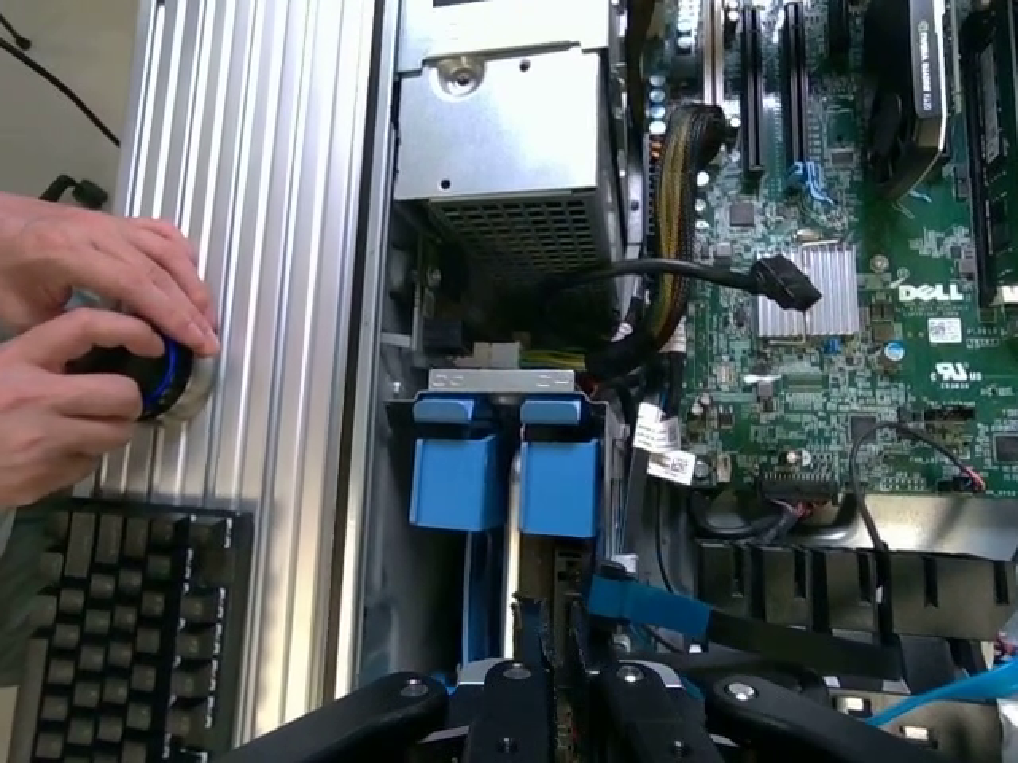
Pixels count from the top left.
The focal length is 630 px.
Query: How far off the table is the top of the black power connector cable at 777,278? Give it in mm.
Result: Its top is 102 mm up.
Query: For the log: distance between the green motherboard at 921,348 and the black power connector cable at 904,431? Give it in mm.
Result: It comes to 40 mm.
